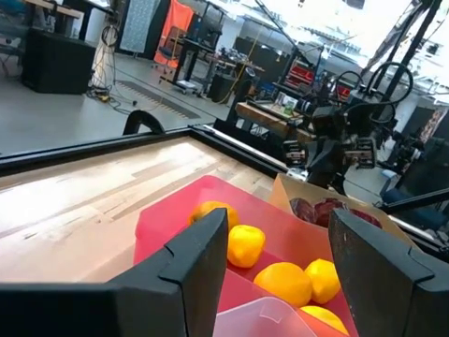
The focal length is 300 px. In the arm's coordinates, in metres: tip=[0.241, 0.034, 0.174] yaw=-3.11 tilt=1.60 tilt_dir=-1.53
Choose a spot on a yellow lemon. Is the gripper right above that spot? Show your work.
Yellow lemon: at (282, 279)
Going straight down, the gripper lands: below the image
Offset right in the image: about 0.077 m
Offset up in the image: about 0.173 m
Image right, in the arm's axes = (cos(yaw), sin(yaw)) = (cos(-3.11), sin(-3.11)) = (-1.000, -0.032)
Image up, in the arm's axes = (-sin(yaw), cos(yaw)) = (0.032, -1.000)
Move = offset right * image right + offset up * image up = 0.077 * (-1.000, -0.032) + 0.173 * (0.032, -1.000) = (-0.071, -0.175) m
Goal = tip + move = (0.241, 0.034) + (-0.071, -0.175) = (0.170, -0.141) m
Length of the move = sqrt((-0.071)^2 + (-0.175)^2) = 0.189 m
Lined up (within 0.02 m)? 0.189 >= 0.02, so no
